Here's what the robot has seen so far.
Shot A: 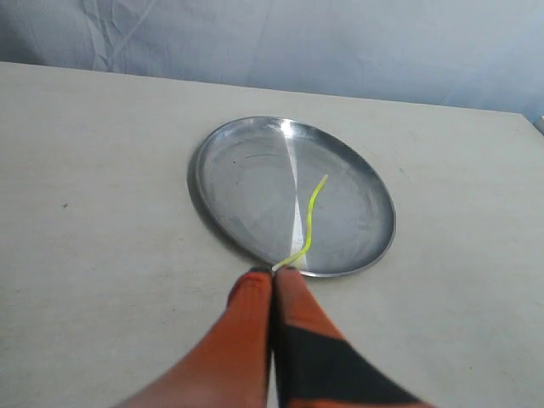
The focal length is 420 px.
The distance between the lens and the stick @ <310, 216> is 49 centimeters.
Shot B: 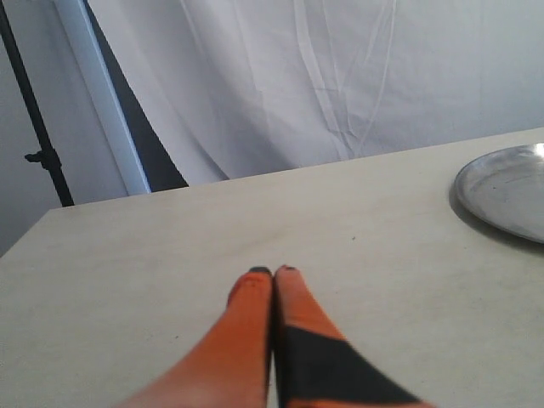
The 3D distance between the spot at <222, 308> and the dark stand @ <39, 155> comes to 53 centimeters.
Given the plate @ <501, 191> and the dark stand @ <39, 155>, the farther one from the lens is the dark stand.
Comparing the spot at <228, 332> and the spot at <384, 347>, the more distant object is the spot at <384, 347>.
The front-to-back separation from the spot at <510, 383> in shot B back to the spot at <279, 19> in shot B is 42 centimeters.
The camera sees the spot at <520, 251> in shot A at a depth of 58 centimeters.
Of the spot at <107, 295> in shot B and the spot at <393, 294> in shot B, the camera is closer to the spot at <393, 294> in shot B.
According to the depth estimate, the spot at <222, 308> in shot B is 41 centimeters from the camera.
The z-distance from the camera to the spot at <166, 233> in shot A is 42 centimeters.
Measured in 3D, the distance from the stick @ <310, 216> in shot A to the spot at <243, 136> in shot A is 14 centimeters.
